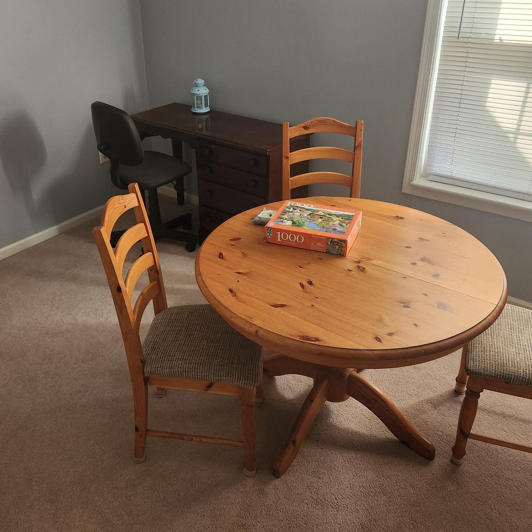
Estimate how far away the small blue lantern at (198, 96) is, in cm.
365.3
